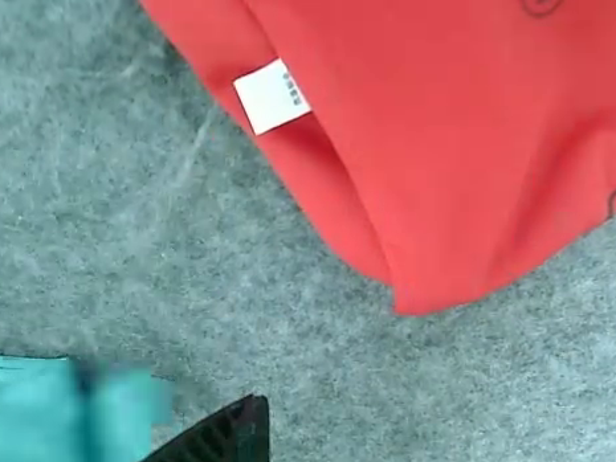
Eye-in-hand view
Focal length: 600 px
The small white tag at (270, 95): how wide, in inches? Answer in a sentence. The width of the small white tag at (270, 95) is 0.5 inches.
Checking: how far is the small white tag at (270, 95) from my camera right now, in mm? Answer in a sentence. From the lens, the small white tag at (270, 95) is about 149 millimeters away.
